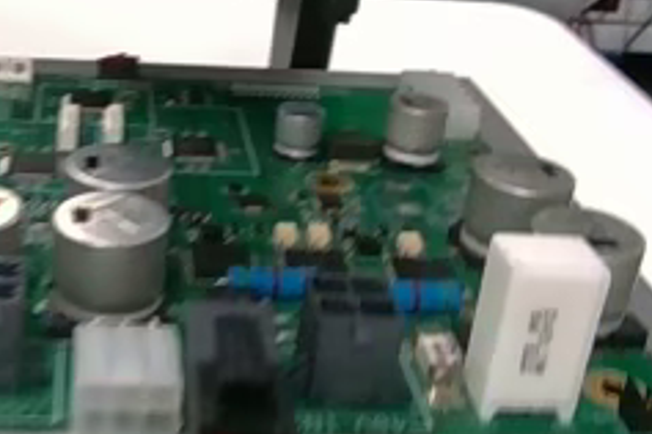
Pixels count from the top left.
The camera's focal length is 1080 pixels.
### If this photo were rotated 180 degrees, which side would the white block at <535, 328> be on, left or right?
left

### To slide the white block at <535, 328> until it touches the black connector at <232, 372>, which way, left or right, must the white block at <535, 328> be pushed as seen in the image?
left

